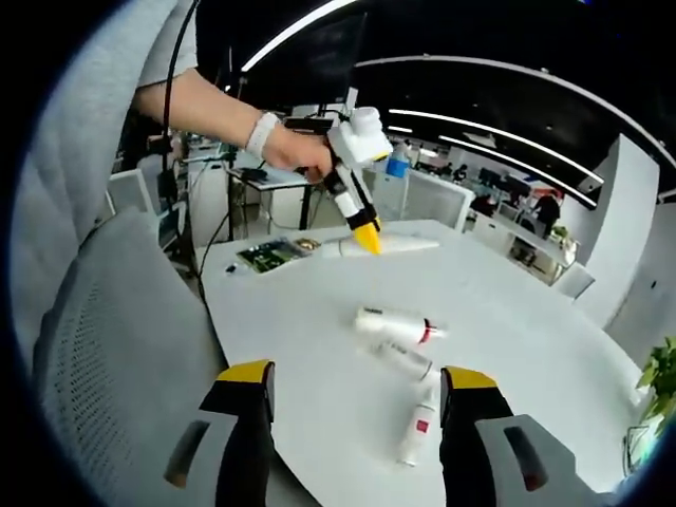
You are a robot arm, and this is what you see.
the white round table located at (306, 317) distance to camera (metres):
0.365
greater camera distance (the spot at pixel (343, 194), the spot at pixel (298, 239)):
spot at pixel (298, 239)
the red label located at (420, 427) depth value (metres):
0.198
